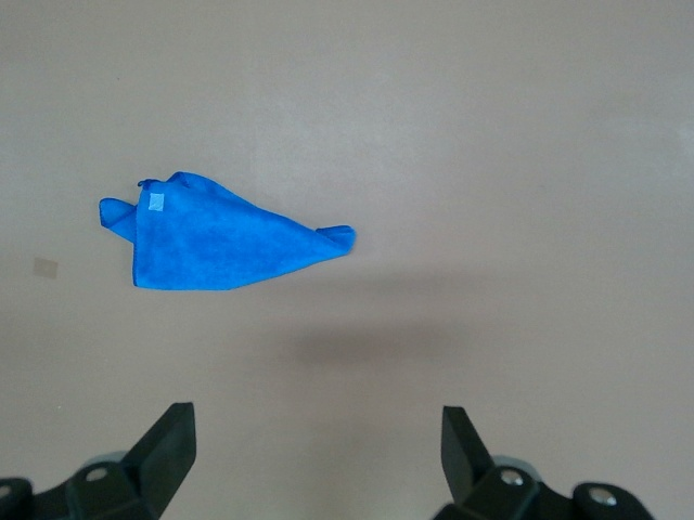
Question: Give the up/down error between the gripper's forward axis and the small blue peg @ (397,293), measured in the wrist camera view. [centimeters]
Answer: I don't see a small blue peg.

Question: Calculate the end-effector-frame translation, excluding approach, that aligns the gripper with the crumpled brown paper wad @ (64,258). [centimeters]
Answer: I can't spot any crumpled brown paper wad.

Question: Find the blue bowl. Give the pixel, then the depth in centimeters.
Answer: I'd need a view that shows the blue bowl, and this one doesn't.

